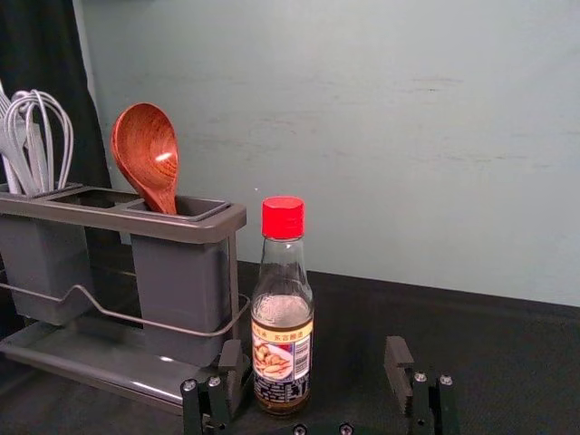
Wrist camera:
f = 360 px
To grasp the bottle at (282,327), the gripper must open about 4 cm.
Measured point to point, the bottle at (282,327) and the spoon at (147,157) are 16 cm apart.
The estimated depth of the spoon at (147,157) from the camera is 27 cm.
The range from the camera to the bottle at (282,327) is 25 cm.
